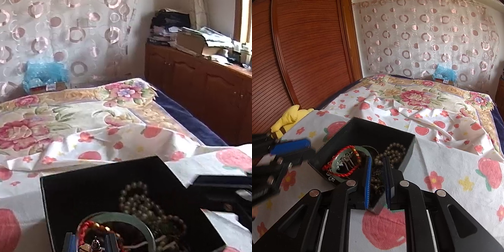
Q1. If you measured straight from the point at (x=183, y=223) to the point at (x=232, y=144) with a ruler, what would you get? Round it.
A1. approx. 1.5 m

Q2. Checking: how far is the point at (x=171, y=126) from my camera right now? Round it.
A2. approx. 1.1 m

Q3. The point at (x=159, y=129) or the point at (x=89, y=33): which one is nearer the camera?
A3. the point at (x=159, y=129)

